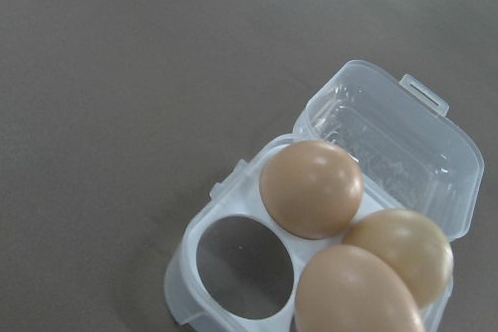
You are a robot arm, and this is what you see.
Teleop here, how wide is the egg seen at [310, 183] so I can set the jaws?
1.6 inches
